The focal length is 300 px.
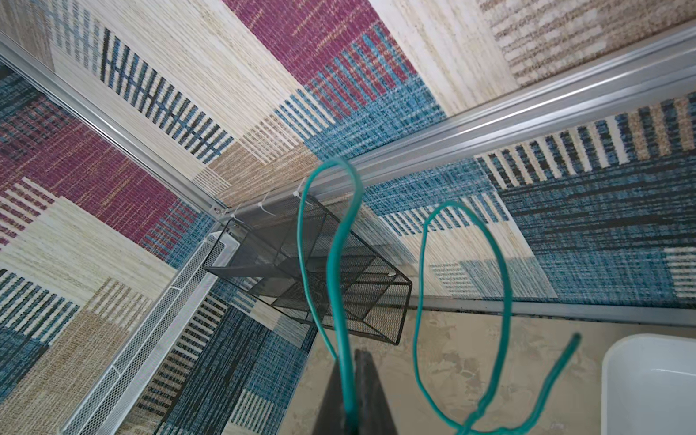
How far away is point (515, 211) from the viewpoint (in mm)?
409

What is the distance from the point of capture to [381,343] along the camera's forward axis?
0.697 m

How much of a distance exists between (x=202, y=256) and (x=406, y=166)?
586 mm

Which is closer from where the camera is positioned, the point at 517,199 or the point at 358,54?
the point at 358,54

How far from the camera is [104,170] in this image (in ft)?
2.133

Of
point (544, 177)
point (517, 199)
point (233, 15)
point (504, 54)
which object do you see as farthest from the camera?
point (517, 199)

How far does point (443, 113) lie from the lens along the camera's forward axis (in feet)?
1.085

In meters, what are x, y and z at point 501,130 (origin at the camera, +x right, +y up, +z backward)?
(0.139, 0.074, -0.263)

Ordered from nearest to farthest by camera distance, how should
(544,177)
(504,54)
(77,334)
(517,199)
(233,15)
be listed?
(504,54) < (233,15) < (544,177) < (517,199) < (77,334)

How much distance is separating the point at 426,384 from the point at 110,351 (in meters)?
0.632

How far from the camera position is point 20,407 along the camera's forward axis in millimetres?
536

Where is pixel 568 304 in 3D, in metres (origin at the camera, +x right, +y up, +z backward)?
(0.372, -0.136, -0.502)

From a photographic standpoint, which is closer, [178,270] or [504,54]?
[504,54]

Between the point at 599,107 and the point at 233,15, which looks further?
the point at 233,15

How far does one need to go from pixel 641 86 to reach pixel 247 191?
2.052 ft

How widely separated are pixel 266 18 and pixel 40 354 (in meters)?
0.682

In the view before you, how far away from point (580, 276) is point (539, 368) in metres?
0.146

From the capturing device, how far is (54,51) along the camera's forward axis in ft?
1.705

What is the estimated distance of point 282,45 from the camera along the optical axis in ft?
1.080

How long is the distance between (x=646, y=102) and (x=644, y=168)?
0.140 m

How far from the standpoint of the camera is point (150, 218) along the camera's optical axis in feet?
2.291

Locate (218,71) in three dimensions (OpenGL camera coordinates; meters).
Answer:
(-0.175, 0.185, -0.399)

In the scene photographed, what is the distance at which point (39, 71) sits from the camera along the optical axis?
58.0cm
